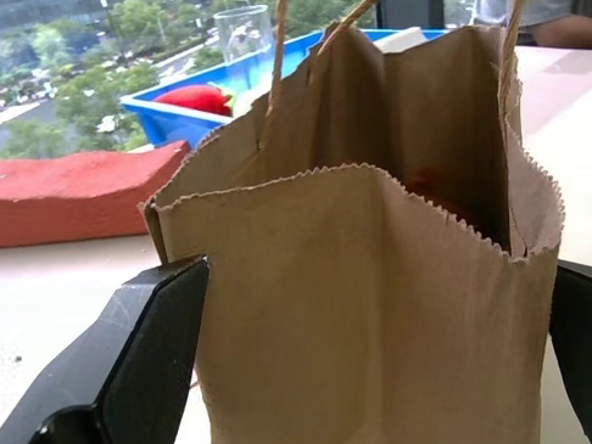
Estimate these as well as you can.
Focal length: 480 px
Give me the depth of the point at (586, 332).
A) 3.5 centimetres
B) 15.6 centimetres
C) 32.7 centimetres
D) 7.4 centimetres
D
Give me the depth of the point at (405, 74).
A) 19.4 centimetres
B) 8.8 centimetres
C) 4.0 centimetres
A
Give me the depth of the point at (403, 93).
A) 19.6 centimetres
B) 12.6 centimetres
A
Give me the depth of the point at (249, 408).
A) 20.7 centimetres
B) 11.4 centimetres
B
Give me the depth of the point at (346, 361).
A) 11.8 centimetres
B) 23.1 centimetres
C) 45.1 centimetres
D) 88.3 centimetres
A
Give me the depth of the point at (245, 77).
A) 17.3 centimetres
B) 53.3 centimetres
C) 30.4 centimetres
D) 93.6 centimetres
B
